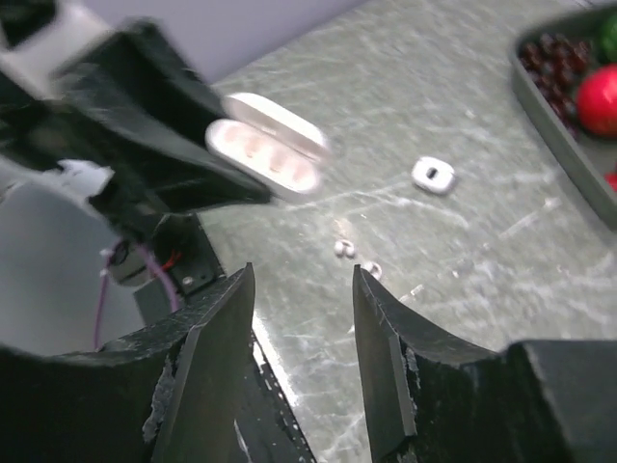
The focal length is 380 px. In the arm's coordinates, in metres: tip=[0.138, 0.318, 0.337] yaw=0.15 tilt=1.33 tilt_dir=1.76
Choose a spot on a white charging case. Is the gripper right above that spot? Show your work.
White charging case: at (268, 142)
Spot straight below the gripper: (363, 366)
Error right in the picture: about -0.028 m
Error up in the picture: about 0.091 m
Picture right, in the arm's axes = (cos(yaw), sin(yaw)) = (cos(0.15), sin(0.15)) = (0.989, 0.149)
Picture up, in the arm's axes = (-sin(yaw), cos(yaw)) = (-0.149, 0.989)
Move = error right * picture right + error up * picture up = -0.028 * (0.989, 0.149) + 0.091 * (-0.149, 0.989) = (-0.041, 0.086) m
Goal = tip + move = (0.138, 0.318) + (-0.041, 0.086) = (0.097, 0.404) m
Length of the move = sqrt((-0.041)^2 + 0.086^2) = 0.095 m
Lined up (within 0.02 m)? 0.095 >= 0.02, so no
